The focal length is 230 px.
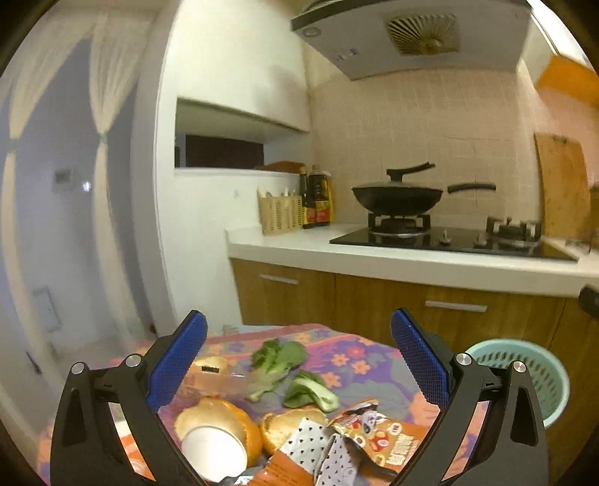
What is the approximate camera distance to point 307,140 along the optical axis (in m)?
1.160

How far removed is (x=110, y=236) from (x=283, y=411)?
0.885 m

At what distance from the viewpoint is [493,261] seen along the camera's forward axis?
352mm

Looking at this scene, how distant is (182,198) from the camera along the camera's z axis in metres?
0.616

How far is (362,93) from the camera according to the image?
93.5 cm

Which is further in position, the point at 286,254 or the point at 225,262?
the point at 225,262

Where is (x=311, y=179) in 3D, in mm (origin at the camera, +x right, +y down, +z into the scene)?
(54, -317, 1043)

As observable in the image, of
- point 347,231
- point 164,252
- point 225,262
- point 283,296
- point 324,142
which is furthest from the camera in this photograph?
point 324,142

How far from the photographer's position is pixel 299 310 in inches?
25.96

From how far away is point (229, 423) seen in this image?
0.158 m

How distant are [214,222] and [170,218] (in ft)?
0.533

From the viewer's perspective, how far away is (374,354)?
0.312m

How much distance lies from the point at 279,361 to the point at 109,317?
2.776 ft

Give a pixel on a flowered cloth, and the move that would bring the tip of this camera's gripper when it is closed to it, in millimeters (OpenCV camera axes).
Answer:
(348,359), offset (74, 134, 182)

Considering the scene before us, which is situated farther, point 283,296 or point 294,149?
point 294,149

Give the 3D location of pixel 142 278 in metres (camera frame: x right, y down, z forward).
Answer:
(-0.657, 0.131, 0.798)

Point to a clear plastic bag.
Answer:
(217, 378)

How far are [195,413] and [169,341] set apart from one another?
0.165m

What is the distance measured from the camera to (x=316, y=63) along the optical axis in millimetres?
1019

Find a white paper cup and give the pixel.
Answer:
(213,451)
